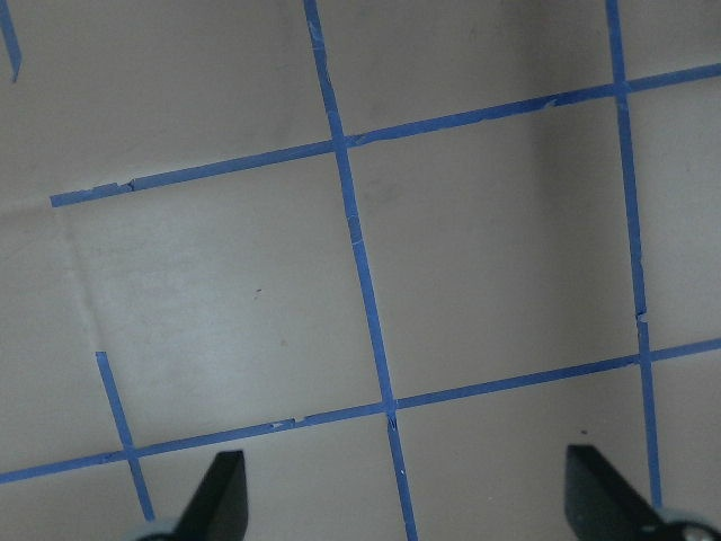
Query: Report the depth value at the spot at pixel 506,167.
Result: approx. 445 millimetres
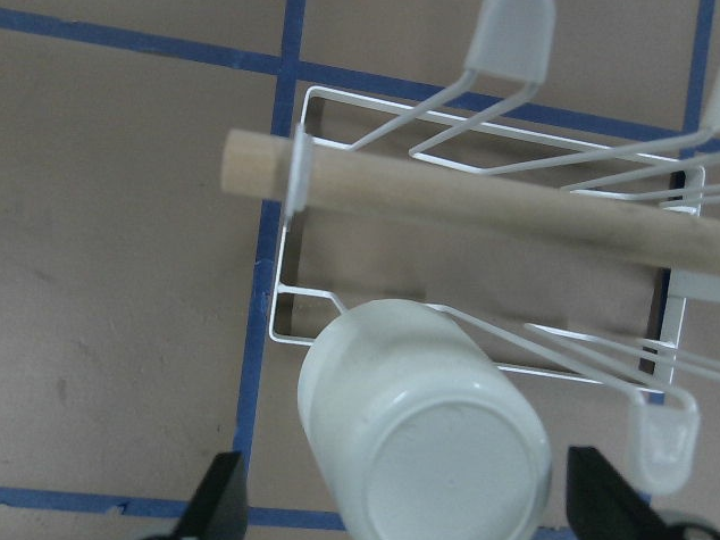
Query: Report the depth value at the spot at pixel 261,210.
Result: approx. 279 millimetres
